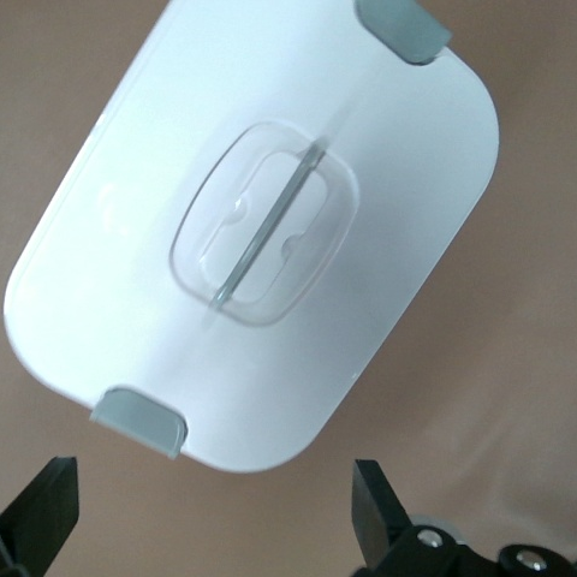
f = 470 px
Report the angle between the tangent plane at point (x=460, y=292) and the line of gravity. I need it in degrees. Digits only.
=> 90
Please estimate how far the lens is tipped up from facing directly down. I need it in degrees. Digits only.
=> 18
